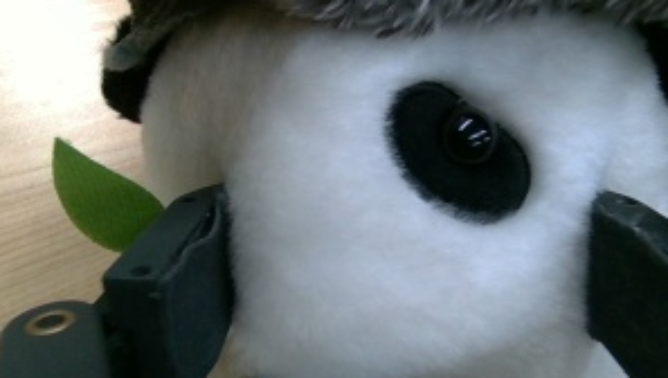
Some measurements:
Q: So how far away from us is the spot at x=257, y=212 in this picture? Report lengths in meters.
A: About 0.082 m from the camera.
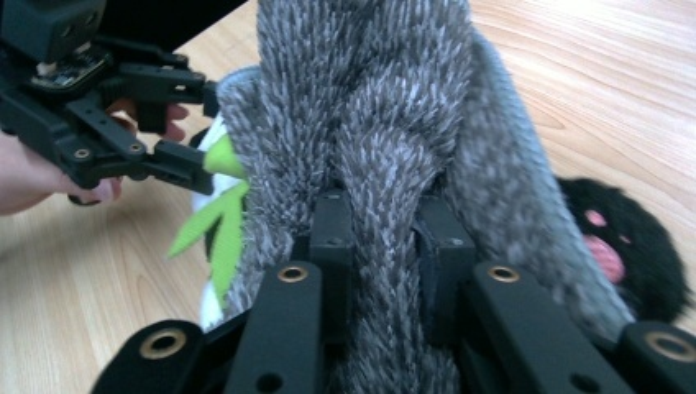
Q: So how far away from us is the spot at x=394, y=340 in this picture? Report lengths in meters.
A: About 0.077 m from the camera.
